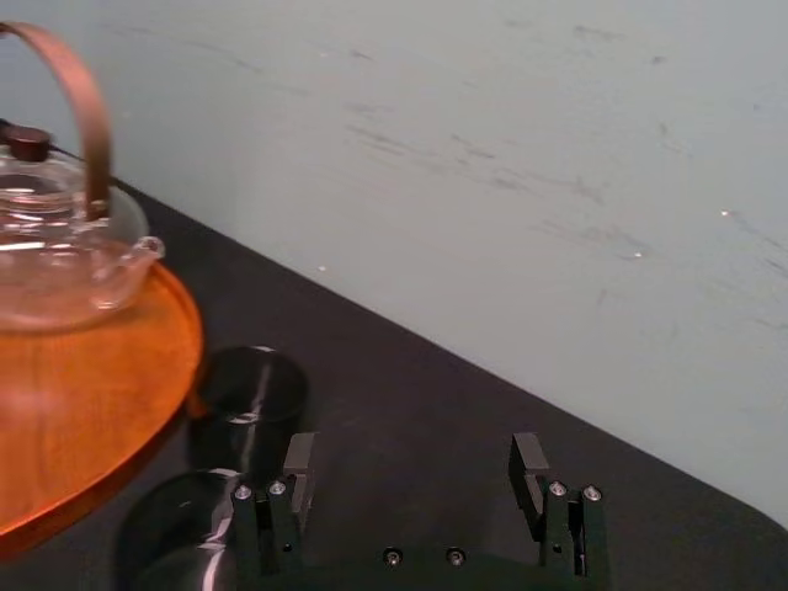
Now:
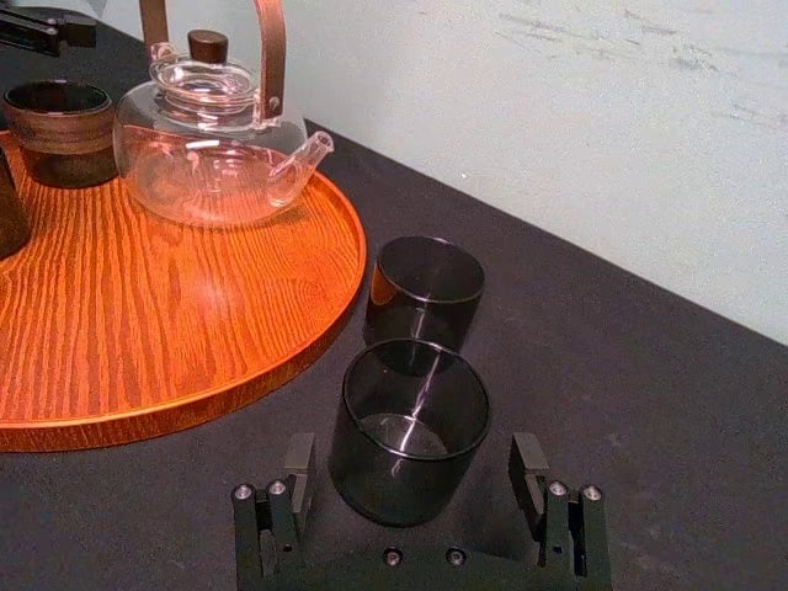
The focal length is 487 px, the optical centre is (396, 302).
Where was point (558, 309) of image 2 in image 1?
[400, 408]
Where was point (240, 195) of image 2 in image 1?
[61, 297]
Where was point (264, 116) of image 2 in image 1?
[87, 217]
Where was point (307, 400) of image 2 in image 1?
[102, 538]
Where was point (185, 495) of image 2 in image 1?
out of view
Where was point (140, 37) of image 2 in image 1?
out of view
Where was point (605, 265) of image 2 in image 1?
[452, 358]
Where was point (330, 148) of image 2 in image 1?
[159, 253]
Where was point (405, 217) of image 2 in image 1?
[256, 313]
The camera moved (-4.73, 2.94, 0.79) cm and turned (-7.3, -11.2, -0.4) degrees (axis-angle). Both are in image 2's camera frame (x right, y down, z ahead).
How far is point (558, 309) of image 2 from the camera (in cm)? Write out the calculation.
Match in image 1: (400, 408)
Lens distortion: small
With the camera's turn undone = (400, 408) rotated by (7.3, 11.2, 0.4) degrees = (495, 346)
Shift in x = 495 - 558 = -63 px
Pixels from centre = 495 - 396 = 99 px
Depth = (focal length * move right - pixels from centre * move ahead) / shift = (487 * (-4.73) - 99 * 0.79) / (-63) = (-2303.51 - 78.21) / (-63) = -2381.72 / (-63) = 37.8 cm
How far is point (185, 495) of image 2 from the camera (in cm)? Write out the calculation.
Match in image 1: out of view, so can't triangulate
Depth ≈ 21.6 cm
